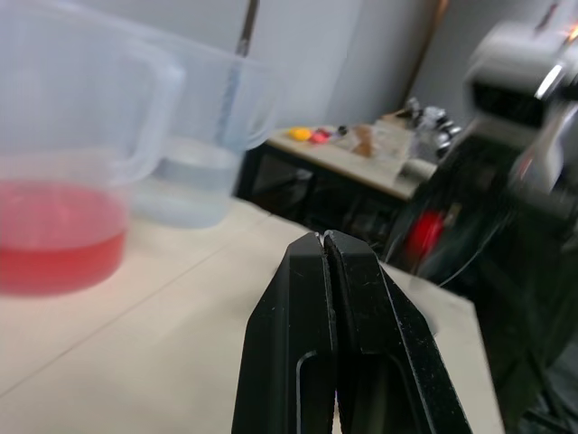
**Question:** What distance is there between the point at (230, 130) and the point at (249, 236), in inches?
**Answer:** The point at (249, 236) lies at a distance from the point at (230, 130) of about 6.8 in.

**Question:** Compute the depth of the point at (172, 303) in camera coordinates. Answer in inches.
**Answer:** The z-distance from the camera to the point at (172, 303) is 15.3 in.

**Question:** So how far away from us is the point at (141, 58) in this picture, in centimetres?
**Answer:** The distance between the lens and the point at (141, 58) is 29.0 cm.

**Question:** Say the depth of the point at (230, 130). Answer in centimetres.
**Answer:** The depth of the point at (230, 130) is 51.5 cm.

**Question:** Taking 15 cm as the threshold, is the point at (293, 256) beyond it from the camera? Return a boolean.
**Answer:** false

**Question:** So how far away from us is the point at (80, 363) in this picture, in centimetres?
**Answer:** The point at (80, 363) appears at a camera distance of 29.0 cm.

